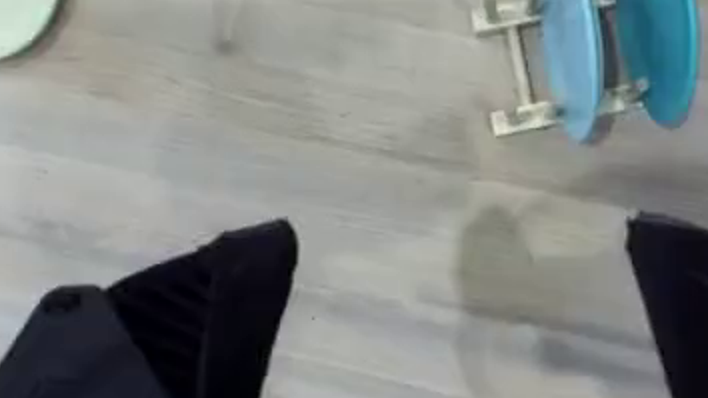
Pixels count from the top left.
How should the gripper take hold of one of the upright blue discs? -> Gently pinch its rim and lift straight up.
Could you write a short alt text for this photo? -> A dark gripper reaches over a pale wood-grain surface with blue plates standing in a white rack.
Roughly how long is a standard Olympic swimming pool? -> 50 metres
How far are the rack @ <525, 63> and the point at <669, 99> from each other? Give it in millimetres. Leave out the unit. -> 109
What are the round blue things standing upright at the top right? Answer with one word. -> Plates
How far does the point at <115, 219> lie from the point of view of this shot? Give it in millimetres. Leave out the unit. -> 539
